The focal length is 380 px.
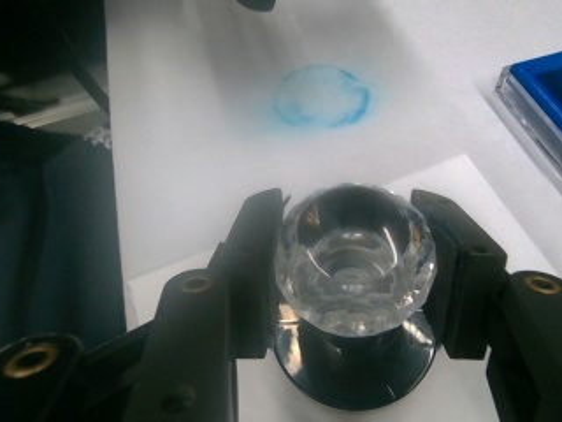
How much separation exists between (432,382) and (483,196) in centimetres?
7.8

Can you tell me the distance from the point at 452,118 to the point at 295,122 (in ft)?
0.24

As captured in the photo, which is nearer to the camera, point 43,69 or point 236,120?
point 236,120

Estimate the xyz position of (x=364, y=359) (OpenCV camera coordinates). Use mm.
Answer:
(20, 35, 89)

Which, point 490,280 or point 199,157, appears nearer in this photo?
point 490,280

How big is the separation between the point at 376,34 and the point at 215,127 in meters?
0.11

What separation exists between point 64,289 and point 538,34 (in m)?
0.29

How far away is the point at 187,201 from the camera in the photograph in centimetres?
17.2

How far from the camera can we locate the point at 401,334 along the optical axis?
0.291ft

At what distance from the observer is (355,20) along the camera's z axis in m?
0.22

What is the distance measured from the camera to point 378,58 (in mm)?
201

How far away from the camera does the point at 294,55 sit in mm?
212

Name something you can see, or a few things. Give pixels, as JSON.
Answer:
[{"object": "clear-knobbed black stamp", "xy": [352, 255]}]

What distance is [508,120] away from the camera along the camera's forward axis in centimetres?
16.9

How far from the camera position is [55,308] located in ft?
0.68

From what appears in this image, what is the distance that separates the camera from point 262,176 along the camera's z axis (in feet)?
0.57

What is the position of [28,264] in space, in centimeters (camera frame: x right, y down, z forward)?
(-13.6, 2.9, 22.0)

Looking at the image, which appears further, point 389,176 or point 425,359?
point 389,176
